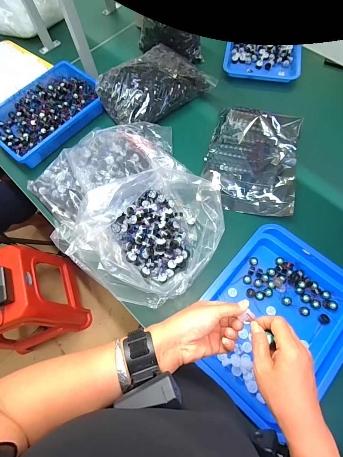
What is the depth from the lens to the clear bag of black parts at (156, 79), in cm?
80.5
